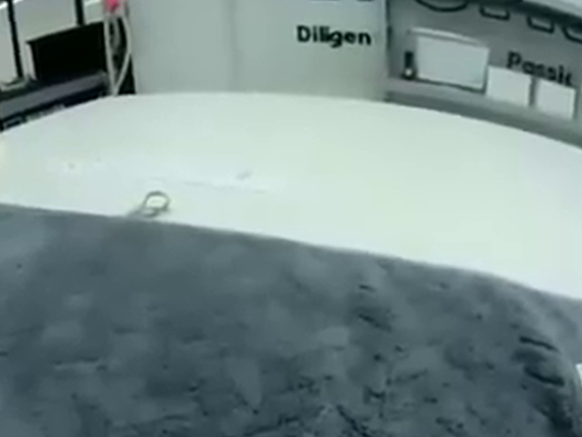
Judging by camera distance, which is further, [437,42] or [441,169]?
[437,42]

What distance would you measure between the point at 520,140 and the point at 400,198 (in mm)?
497

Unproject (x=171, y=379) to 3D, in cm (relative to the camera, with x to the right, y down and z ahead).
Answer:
(-4.9, 6.7, 15.8)

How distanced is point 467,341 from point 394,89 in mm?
1960

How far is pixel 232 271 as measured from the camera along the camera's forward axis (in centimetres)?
23.7

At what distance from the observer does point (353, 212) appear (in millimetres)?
327

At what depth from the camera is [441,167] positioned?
0.46 m

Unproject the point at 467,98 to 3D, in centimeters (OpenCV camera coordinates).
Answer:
(89.0, -61.1, 188.1)

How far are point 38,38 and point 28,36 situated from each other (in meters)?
0.48

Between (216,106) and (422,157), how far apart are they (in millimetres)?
456

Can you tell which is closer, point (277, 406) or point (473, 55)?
point (277, 406)

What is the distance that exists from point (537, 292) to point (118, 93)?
2.86m

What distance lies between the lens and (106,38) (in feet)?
7.98

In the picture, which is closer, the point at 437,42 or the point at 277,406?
the point at 277,406

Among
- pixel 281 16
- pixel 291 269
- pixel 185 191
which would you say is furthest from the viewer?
pixel 281 16

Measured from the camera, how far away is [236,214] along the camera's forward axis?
1.039 ft

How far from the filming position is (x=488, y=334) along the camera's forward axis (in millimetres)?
192

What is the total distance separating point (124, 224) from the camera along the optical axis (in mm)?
295

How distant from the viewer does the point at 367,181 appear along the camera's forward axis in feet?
1.30

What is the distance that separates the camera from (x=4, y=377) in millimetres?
147

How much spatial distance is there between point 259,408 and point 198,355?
0.133 feet

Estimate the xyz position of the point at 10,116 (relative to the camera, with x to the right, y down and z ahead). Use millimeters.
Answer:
(-1551, -664, 1948)

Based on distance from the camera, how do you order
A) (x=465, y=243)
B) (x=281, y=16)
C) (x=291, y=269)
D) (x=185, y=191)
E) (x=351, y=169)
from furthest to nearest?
(x=281, y=16) > (x=351, y=169) > (x=185, y=191) > (x=465, y=243) > (x=291, y=269)
